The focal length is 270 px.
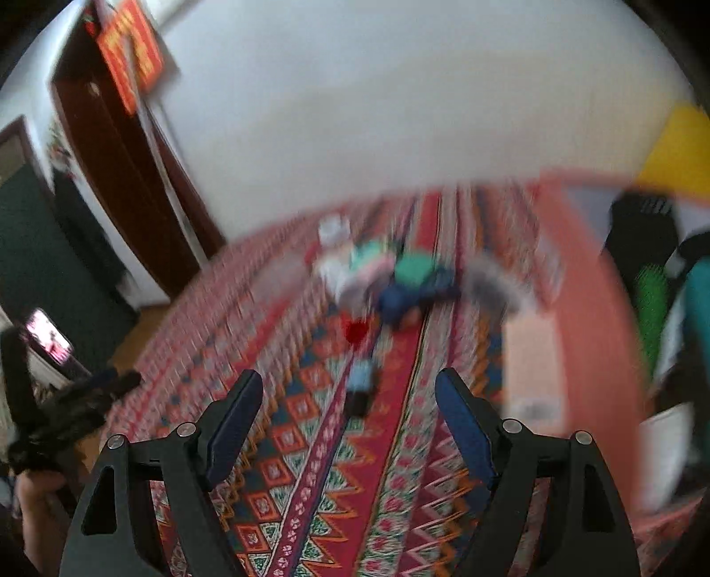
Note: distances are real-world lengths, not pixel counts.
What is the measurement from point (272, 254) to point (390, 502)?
1.805ft

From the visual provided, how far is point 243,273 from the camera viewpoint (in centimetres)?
60.4

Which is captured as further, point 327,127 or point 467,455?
point 327,127

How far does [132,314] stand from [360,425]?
2.684 meters

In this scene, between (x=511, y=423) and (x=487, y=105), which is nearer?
(x=511, y=423)

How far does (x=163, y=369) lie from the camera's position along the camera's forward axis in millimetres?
448

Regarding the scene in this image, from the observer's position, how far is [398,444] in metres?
0.218

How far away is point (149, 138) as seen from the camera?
2.101ft

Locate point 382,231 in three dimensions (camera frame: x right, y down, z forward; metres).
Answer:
(0.059, -0.130, 0.500)

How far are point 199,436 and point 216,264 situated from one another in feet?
2.547

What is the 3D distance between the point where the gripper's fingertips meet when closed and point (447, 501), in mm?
143

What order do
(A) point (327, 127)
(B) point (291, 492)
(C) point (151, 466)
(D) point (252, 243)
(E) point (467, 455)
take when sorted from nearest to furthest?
(C) point (151, 466) → (E) point (467, 455) → (B) point (291, 492) → (A) point (327, 127) → (D) point (252, 243)

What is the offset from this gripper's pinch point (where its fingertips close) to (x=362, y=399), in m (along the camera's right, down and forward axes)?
(0.010, 0.062, 0.133)

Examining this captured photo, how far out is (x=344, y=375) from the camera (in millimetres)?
300

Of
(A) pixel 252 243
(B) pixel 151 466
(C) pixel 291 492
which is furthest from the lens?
(A) pixel 252 243

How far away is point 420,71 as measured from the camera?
1.411 feet

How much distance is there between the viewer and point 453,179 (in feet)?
1.968

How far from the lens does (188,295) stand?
66.5cm

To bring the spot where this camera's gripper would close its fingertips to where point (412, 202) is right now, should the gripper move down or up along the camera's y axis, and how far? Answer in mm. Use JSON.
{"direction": "up", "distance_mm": 247}

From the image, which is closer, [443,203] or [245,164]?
[443,203]

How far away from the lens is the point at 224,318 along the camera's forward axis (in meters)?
0.488

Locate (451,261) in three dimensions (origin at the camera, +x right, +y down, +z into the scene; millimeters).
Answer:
(143, -57, 369)

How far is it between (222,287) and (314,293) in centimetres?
29.9

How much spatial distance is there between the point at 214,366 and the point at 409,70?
2.336 feet

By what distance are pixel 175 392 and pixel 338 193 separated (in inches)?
25.26

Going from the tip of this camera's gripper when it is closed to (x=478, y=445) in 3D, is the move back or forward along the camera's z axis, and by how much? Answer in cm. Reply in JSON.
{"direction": "back", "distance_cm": 5.9}

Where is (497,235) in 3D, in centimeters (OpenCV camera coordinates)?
(22.7, -10.2, 37.3)
